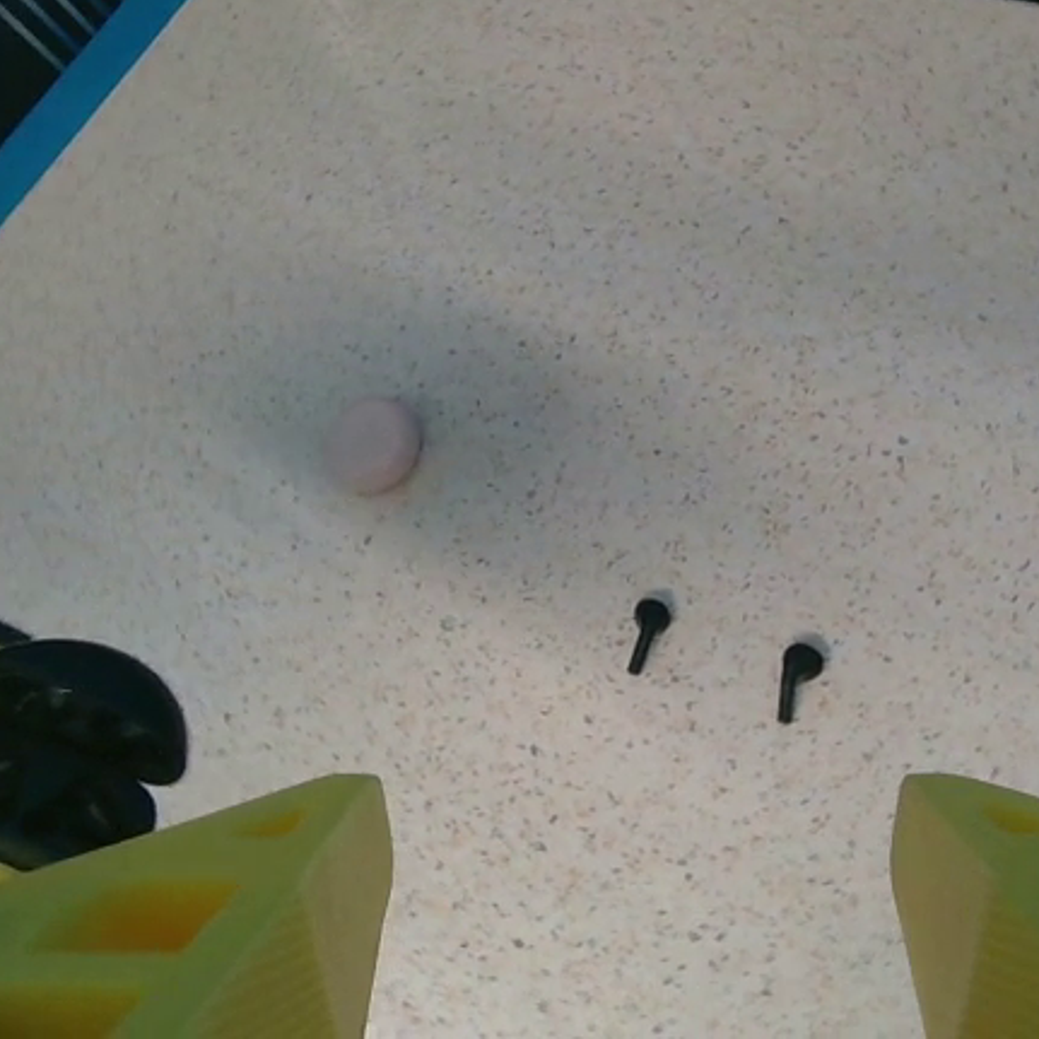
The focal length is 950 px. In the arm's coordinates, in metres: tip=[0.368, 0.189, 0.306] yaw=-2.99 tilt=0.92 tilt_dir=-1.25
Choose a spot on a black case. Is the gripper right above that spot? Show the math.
Black case: at (44, 750)
Going straight down, the gripper lands at: (814, 889)
Error right in the picture ≈ -0.140 m
Error up in the picture ≈ 0.021 m
Picture right, in the arm's axes = (cos(yaw), sin(yaw)) = (cos(-2.99), sin(-2.99)) = (-0.989, -0.151)
Picture up, in the arm's axes = (-sin(yaw), cos(yaw)) = (0.151, -0.989)
Move = error right × picture right + error up × picture up = -0.140 × (-0.989, -0.151) + 0.021 × (0.151, -0.989) = (0.142, 0.000) m
Target = tip + move = (0.368, 0.189) + (0.142, 0.000) = (0.510, 0.189) m
Length of the move = √(0.142² + 0.000²) = 0.142 m
Lined up (within 0.02 m)? 0.142 ≥ 0.02, so no
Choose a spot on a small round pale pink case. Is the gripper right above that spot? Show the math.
Small round pale pink case: at (372, 444)
Going straight down, the gripper lands at: (814, 889)
Error right in the picture ≈ -0.193 m
Error up in the picture ≈ 0.199 m
Picture right, in the arm's axes = (cos(yaw), sin(yaw)) = (cos(-2.99), sin(-2.99)) = (-0.989, -0.151)
Picture up, in the arm's axes = (-sin(yaw), cos(yaw)) = (0.151, -0.989)
Move = error right × picture right + error up × picture up = -0.193 × (-0.989, -0.151) + 0.199 × (0.151, -0.989) = (0.221, -0.168) m
Target = tip + move = (0.368, 0.189) + (0.221, -0.168) = (0.589, 0.021) m
Length of the move = √(0.221² + (-0.168)²) = 0.278 m
Lined up (within 0.02 m)? 0.278 ≥ 0.02, so no
